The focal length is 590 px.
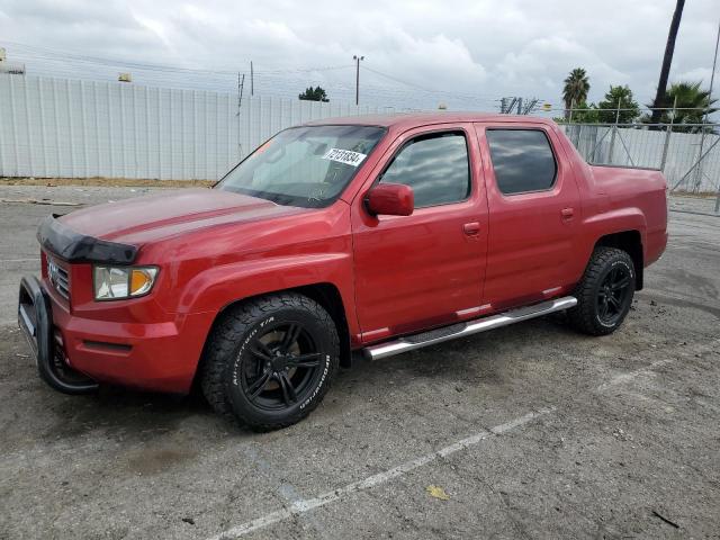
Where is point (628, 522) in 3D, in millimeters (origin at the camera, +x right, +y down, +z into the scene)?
(1199, 1129, 2629)

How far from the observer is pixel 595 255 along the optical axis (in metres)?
4.89

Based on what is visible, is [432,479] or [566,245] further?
[566,245]

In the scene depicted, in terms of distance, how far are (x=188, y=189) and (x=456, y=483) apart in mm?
2826

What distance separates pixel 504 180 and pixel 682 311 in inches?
124

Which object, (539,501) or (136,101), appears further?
(136,101)

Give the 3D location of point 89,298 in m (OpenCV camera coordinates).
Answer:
(-1.33, 0.14, 2.89)

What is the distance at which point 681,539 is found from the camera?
253 centimetres

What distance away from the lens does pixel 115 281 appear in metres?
2.86

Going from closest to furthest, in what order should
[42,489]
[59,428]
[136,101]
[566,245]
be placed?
[42,489], [59,428], [566,245], [136,101]

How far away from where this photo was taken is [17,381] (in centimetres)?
376

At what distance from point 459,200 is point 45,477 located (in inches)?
111

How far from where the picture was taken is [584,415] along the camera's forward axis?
3.62 meters

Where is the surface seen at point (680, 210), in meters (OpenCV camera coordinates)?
(8.90, -1.64, 16.36)

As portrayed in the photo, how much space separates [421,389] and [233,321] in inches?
58.0

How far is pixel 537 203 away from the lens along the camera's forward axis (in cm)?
428

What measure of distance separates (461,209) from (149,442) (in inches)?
91.9

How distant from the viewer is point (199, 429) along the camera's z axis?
10.8 ft

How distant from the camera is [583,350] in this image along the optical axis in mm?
4789

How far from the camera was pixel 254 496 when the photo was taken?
271 centimetres

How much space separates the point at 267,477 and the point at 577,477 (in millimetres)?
1548

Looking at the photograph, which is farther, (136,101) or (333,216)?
(136,101)

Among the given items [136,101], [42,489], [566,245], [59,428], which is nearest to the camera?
[42,489]
